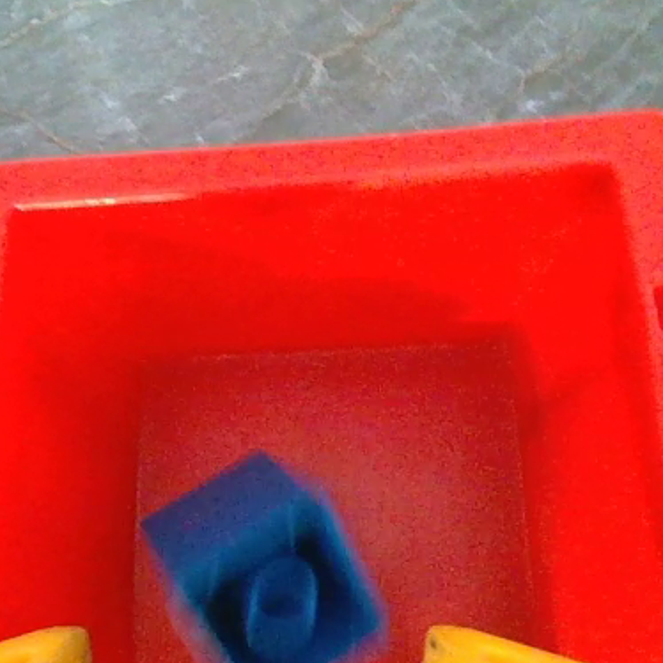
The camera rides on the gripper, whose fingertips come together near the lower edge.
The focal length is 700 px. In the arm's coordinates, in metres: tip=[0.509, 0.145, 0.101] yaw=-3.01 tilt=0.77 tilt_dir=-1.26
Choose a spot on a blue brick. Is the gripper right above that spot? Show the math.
Blue brick: at (263, 584)
Going straight down, the gripper lands at: (286, 651)
Error right in the image ≈ -0.004 m
Error up in the image ≈ 0.011 m
Image right, in the arm's axes = (cos(yaw), sin(yaw)) = (cos(-3.01), sin(-3.01)) = (-0.991, -0.131)
Image up, in the arm's axes = (-sin(yaw), cos(yaw)) = (0.131, -0.991)
Move = error right × image right + error up × image up = -0.004 × (-0.991, -0.131) + 0.011 × (0.131, -0.991) = (0.005, -0.010) m
Goal = tip + move = (0.509, 0.145) + (0.005, -0.010) = (0.514, 0.135) m
Distance to move = √(0.005² + (-0.010)²) = 0.011 m
Lined up (within 0.02 m)? 0.011 < 0.02, so yes
